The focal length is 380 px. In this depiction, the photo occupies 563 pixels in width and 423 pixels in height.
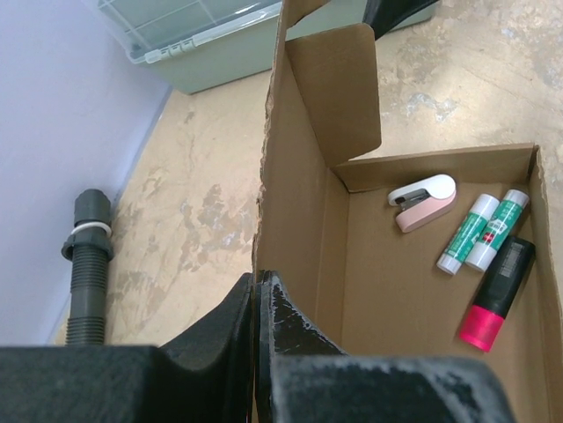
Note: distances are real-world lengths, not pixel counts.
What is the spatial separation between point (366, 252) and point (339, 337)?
0.300ft

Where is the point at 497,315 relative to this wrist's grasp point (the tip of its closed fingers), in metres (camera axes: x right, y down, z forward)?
(0.193, 0.064, 0.173)

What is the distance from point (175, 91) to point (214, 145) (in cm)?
16.4

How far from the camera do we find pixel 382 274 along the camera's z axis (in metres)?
0.387

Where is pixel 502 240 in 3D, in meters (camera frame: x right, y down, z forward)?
(0.201, 0.026, 0.340)

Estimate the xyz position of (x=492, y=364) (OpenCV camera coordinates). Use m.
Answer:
(0.183, 0.133, 0.324)

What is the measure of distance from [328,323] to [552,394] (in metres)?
0.184

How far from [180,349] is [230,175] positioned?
464mm

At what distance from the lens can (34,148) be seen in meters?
0.537

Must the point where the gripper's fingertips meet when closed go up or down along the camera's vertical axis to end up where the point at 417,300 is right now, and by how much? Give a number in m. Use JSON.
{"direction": "down", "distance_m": 0.060}

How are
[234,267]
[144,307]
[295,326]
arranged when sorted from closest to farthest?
1. [295,326]
2. [234,267]
3. [144,307]

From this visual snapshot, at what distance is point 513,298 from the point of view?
0.325m

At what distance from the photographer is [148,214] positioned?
580 mm

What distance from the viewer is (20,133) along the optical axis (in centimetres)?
51.9

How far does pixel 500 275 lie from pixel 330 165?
18.0cm

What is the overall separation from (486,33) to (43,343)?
0.761 m

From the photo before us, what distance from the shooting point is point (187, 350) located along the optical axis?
7.8 cm

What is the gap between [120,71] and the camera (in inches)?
24.28

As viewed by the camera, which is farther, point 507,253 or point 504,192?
point 504,192

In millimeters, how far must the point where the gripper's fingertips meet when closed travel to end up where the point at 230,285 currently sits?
333

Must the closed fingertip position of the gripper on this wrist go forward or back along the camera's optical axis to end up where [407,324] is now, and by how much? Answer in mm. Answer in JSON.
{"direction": "forward", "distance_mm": 213}

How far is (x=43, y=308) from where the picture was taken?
1.924 feet

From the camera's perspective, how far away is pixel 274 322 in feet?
0.318

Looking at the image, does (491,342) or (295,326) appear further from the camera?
(491,342)

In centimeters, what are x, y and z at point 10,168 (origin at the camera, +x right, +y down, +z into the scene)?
(-37.4, -5.9, 51.8)

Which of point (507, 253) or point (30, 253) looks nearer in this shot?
point (507, 253)

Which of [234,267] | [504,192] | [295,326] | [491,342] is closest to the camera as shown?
[295,326]
